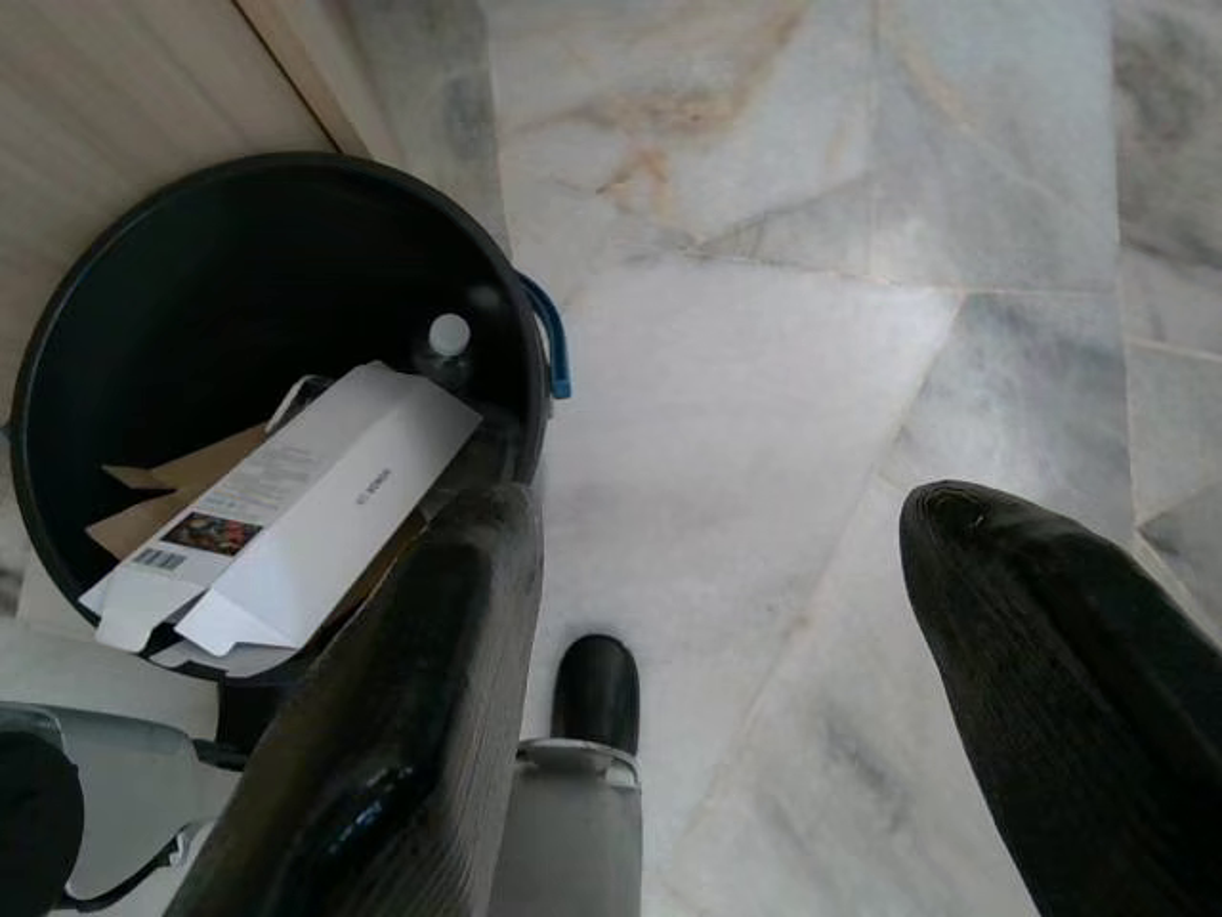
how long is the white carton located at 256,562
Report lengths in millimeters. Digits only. 247
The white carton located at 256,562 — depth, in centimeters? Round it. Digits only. 45
